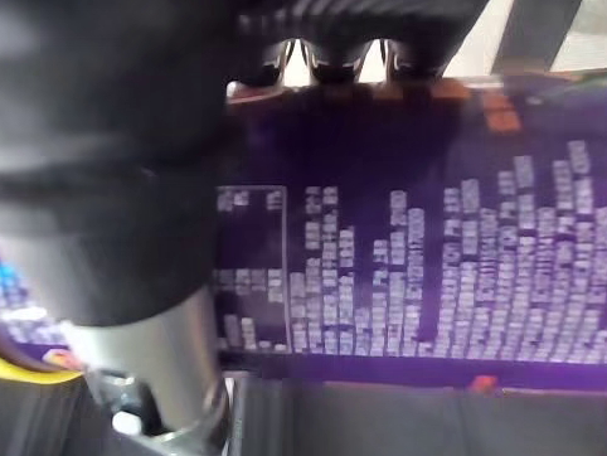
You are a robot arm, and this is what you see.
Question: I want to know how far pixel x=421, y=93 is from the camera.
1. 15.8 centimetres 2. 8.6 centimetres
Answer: 2

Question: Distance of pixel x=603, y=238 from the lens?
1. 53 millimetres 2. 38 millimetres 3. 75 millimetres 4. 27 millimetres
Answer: 3

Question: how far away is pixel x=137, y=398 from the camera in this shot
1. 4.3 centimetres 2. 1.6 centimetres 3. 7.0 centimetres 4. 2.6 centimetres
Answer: 3

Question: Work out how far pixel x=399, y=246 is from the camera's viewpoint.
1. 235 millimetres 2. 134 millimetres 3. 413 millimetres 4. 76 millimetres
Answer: 4

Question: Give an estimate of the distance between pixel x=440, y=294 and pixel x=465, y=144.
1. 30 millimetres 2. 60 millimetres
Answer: 1

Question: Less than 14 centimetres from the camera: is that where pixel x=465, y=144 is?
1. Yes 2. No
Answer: 1

